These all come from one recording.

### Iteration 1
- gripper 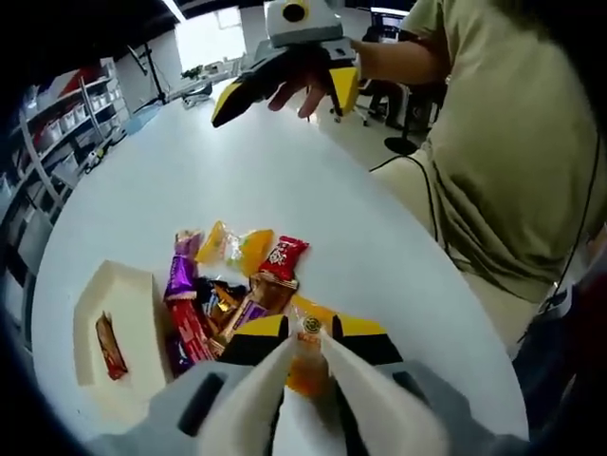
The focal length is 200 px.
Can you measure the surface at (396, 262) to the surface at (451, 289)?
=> Roughly 0.065 meters.
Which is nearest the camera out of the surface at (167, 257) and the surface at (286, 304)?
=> The surface at (286, 304).

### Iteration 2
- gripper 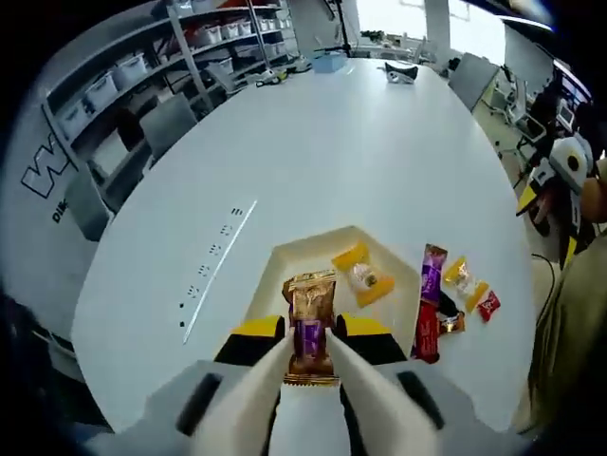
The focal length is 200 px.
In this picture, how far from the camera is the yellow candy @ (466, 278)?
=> Roughly 0.201 meters.
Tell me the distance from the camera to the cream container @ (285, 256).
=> Roughly 0.267 meters.
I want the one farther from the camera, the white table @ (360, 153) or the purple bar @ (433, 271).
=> The white table.
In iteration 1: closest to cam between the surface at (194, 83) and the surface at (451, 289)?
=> The surface at (451, 289).

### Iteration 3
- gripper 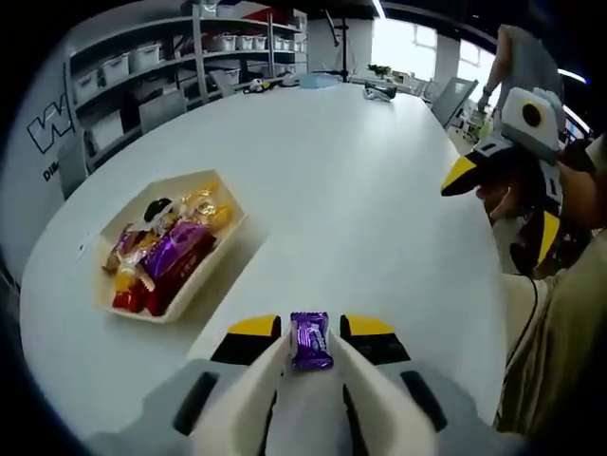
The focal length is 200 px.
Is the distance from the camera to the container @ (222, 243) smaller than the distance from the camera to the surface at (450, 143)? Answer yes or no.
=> Yes.
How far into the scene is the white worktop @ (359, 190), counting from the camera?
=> Roughly 0.245 meters.
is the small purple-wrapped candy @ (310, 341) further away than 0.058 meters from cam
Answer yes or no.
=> Yes.
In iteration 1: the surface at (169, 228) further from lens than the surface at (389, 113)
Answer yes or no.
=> No.
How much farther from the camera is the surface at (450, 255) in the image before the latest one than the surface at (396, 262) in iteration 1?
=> 0.066 meters.
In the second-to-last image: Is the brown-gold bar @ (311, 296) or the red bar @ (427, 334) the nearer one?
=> The brown-gold bar.
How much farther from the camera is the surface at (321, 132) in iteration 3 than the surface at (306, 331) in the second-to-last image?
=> 0.272 meters.
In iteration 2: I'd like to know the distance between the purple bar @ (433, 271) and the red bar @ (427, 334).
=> Roughly 0.083 meters.
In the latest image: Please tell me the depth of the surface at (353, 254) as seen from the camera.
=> Roughly 0.178 meters.
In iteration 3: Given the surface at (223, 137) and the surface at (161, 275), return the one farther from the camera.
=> The surface at (223, 137).
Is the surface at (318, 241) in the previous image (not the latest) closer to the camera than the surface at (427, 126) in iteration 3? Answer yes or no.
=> Yes.
